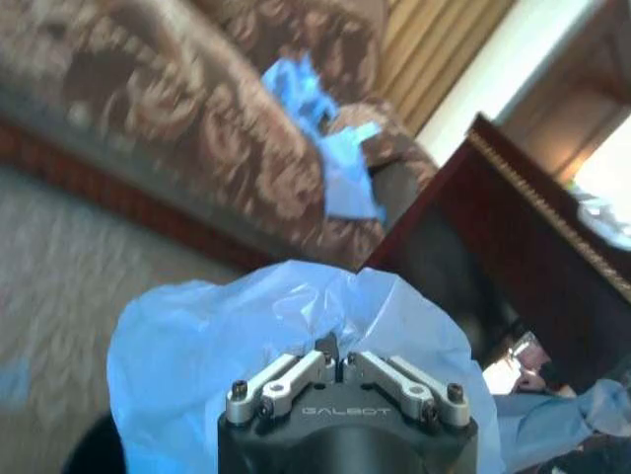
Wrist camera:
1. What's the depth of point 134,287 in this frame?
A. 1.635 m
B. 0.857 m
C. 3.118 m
B
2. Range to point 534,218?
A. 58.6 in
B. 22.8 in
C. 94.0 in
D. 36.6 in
B
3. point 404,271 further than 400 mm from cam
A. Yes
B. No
A
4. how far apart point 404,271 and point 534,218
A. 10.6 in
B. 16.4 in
A
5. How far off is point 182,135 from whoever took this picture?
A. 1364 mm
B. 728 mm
B
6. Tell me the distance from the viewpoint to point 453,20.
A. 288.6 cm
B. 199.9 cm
A
